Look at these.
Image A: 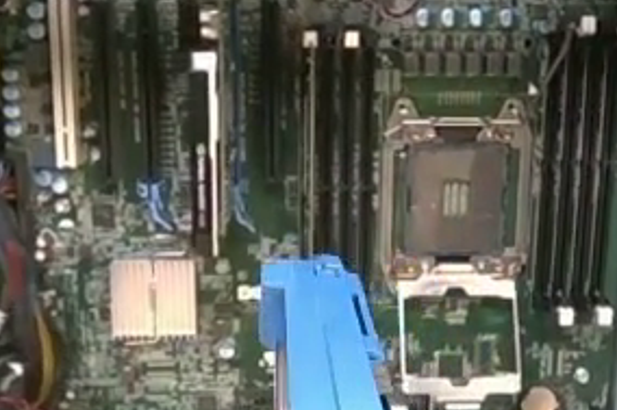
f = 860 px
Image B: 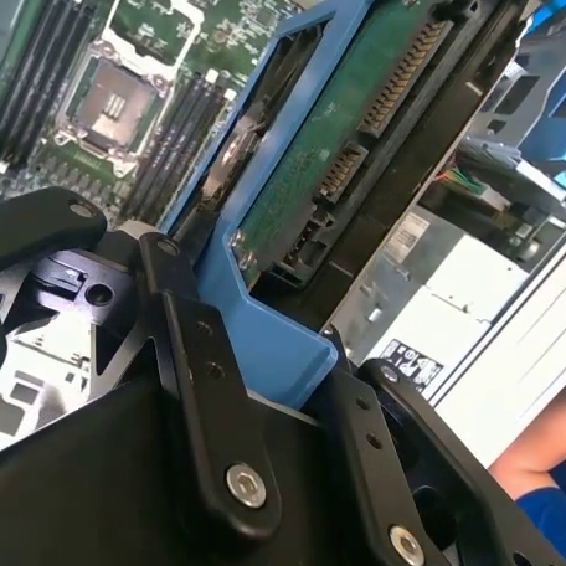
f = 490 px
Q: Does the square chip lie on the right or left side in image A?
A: right
